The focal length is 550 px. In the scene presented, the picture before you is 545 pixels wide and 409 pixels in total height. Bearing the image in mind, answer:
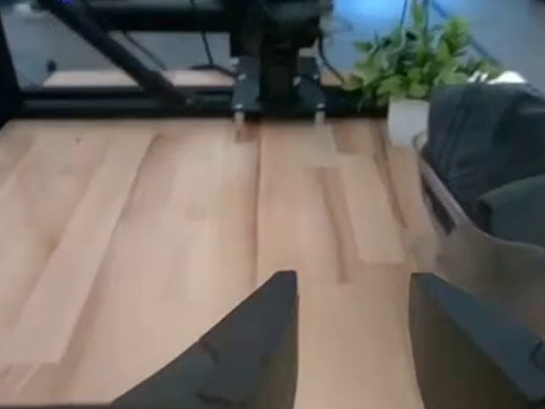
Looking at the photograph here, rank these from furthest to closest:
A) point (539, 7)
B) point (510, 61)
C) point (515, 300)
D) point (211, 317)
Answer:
point (539, 7), point (510, 61), point (211, 317), point (515, 300)

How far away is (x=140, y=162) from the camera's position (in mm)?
644

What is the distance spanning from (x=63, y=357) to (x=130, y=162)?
28.4cm

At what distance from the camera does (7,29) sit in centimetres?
75.4

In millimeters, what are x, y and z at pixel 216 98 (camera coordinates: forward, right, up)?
(743, -75, 143)

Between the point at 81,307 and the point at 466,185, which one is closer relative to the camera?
the point at 466,185

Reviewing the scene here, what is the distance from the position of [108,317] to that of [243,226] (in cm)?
15.5

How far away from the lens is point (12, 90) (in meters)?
0.727

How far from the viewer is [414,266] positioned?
484 mm

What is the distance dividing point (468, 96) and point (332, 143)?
0.265 metres

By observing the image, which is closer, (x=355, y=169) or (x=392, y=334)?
(x=392, y=334)

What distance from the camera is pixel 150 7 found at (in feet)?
3.193

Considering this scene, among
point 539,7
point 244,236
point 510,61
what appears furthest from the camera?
point 539,7

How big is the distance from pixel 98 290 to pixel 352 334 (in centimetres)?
21.4

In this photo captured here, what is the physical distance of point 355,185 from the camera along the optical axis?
59.6cm

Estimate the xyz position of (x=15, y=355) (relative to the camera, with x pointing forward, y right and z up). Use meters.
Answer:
(0.412, -0.187, -0.111)

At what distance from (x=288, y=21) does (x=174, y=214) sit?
280 millimetres

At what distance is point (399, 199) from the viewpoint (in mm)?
573

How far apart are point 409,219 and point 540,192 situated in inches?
7.45

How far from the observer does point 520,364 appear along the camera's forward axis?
0.220ft

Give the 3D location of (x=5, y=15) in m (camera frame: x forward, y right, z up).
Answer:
(0.723, -0.343, 0.243)

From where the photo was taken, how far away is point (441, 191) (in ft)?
1.321
